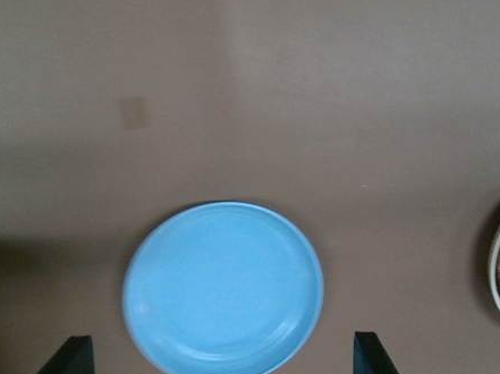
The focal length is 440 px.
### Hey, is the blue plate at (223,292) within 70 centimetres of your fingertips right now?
yes

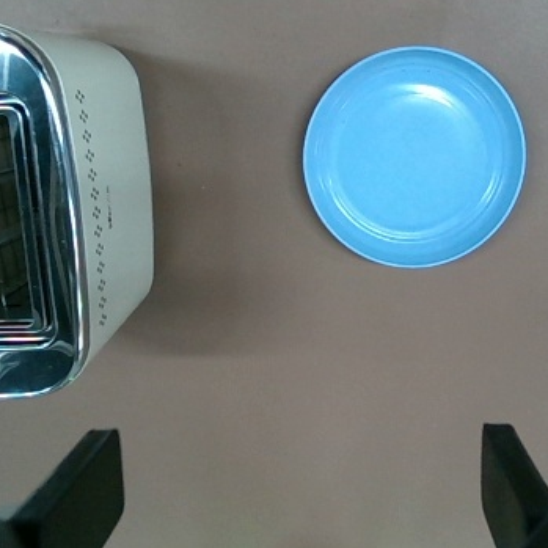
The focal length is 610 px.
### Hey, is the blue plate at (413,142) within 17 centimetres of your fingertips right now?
no

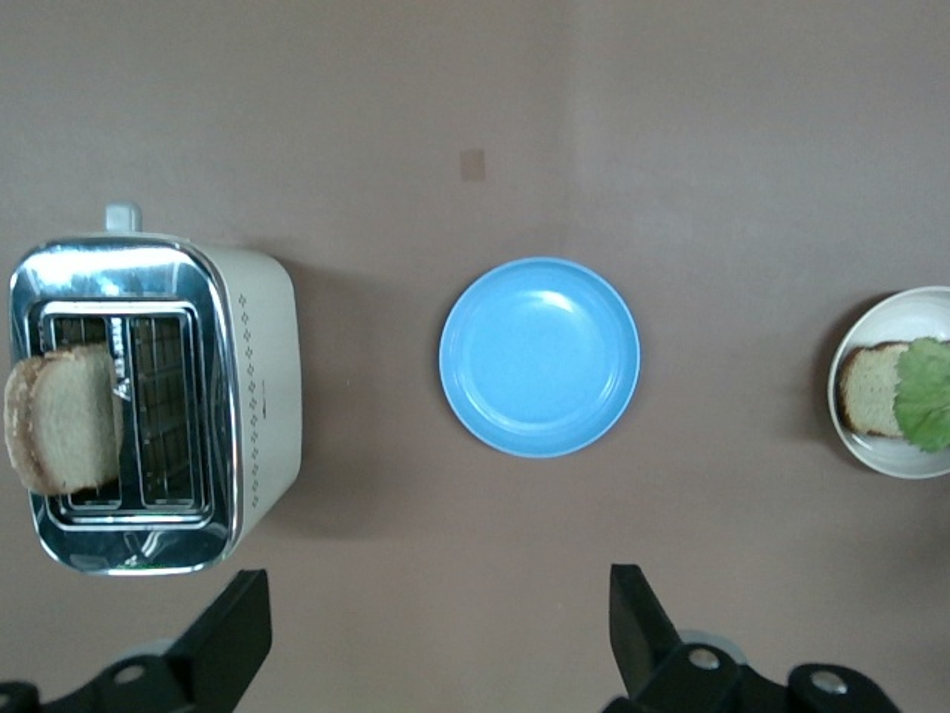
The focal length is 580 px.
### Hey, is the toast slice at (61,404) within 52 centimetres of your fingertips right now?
yes

